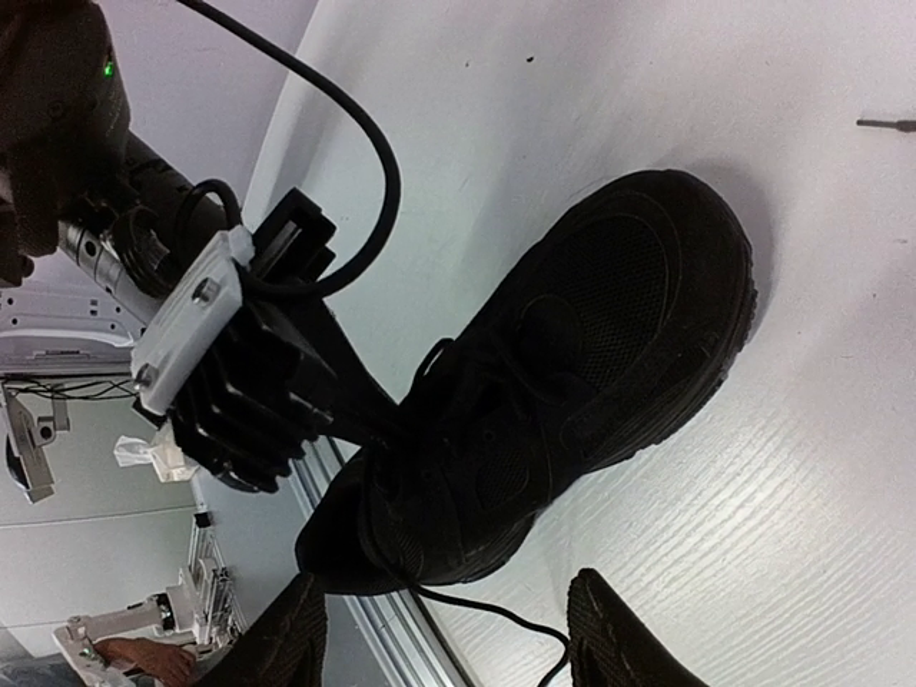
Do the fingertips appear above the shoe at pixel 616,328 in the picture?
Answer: No.
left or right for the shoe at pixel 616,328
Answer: From the hand's current position, the shoe at pixel 616,328 is to the right.
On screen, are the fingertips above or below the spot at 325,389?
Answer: In the 2D image, the fingertips are below the spot at 325,389.
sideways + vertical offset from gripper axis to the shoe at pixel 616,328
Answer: The in-plane displacement from the gripper axis to the shoe at pixel 616,328 amounts to 2.2 inches to the right and 0.8 inches up.
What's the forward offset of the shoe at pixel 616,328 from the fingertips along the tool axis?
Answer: In the gripper's forward direction, the gap from the tips to the shoe at pixel 616,328 measures 3.3 inches.
